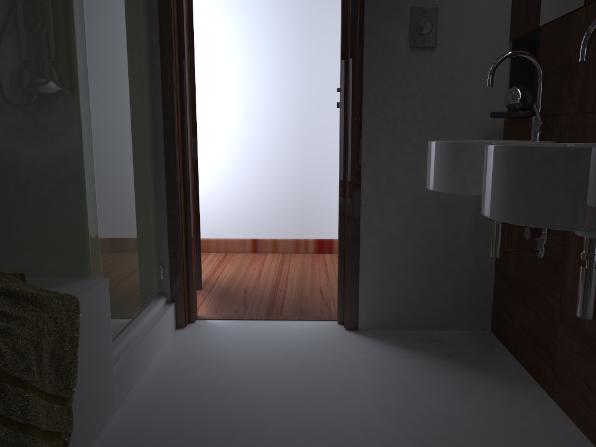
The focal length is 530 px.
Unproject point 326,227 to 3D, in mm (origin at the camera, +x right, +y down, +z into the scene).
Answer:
(211, 27, 3973)

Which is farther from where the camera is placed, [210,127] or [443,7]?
[210,127]

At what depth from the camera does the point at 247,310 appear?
2710 mm

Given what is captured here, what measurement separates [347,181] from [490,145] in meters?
1.16

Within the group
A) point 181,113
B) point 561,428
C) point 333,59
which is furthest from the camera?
point 333,59

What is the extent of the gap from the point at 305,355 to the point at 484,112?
127 cm

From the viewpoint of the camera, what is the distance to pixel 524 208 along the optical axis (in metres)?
1.11

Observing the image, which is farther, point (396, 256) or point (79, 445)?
point (396, 256)

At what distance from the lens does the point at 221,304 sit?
9.20 ft

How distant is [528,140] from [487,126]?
465 millimetres

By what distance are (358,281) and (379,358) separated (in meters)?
0.39

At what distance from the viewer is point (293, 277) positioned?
3.33 meters

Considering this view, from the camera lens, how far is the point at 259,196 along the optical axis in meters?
3.95

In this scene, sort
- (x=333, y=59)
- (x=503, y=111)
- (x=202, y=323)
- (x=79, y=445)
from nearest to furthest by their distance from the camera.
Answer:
1. (x=79, y=445)
2. (x=503, y=111)
3. (x=202, y=323)
4. (x=333, y=59)

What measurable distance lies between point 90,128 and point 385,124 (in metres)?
1.23

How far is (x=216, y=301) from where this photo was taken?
9.36 ft

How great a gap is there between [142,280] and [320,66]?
2.26m

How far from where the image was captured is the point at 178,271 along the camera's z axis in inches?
95.2

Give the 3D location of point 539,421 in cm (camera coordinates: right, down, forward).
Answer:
(76, 62, 167)

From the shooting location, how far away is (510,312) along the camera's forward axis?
2179 mm

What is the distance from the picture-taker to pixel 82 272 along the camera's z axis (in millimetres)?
1655

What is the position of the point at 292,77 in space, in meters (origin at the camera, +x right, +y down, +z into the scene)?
(-0.04, -1.05, 3.80)

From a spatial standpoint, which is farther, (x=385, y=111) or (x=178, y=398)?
(x=385, y=111)
